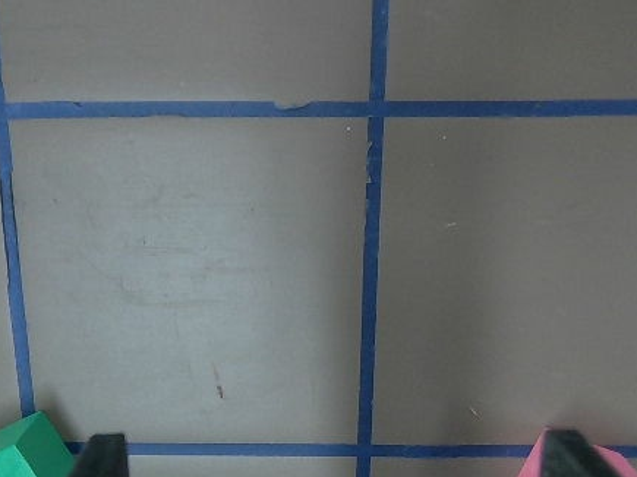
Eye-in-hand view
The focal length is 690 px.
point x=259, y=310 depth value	46.1 cm
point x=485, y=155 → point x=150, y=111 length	21.4 cm
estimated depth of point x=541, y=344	47.1 cm
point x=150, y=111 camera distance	43.3 cm
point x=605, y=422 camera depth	48.3 cm
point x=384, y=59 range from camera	43.2 cm
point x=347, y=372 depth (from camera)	47.2 cm
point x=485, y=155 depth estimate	44.5 cm
